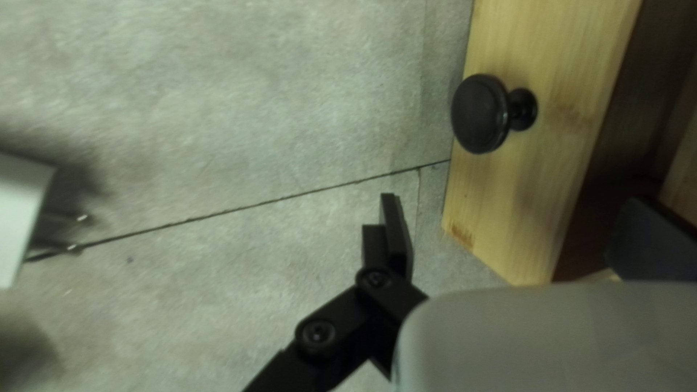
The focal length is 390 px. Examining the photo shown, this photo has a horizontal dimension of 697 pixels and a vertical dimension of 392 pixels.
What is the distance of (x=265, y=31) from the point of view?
5.94 inches

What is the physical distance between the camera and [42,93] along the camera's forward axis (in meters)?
0.13

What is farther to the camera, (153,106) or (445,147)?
(445,147)

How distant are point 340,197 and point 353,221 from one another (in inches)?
0.69

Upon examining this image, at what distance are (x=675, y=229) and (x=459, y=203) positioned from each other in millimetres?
100

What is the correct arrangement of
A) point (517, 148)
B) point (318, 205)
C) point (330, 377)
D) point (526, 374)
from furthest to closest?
point (318, 205), point (517, 148), point (330, 377), point (526, 374)

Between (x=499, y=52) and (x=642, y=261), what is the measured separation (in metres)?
0.10

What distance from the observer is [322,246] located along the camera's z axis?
0.676ft

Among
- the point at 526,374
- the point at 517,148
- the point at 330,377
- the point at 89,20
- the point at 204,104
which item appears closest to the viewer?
the point at 526,374

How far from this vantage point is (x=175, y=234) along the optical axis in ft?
0.55

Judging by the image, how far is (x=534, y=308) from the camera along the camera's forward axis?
0.251ft

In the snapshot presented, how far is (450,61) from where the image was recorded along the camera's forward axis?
19.2cm

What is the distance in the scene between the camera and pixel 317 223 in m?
0.20

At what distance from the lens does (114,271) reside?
0.16 meters

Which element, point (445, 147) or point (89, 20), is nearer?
point (89, 20)

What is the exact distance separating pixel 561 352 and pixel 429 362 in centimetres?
2.3

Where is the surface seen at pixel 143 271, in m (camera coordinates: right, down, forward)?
(-0.090, 0.033, 0.170)

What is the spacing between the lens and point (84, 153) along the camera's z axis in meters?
0.14

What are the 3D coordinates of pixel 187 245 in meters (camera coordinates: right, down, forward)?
(-0.072, 0.022, 0.173)

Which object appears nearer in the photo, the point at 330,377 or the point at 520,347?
the point at 520,347

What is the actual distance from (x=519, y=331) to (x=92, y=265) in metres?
0.16

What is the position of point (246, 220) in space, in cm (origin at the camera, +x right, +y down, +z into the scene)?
(-4.8, 1.1, 18.0)

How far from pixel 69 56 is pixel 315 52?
87mm
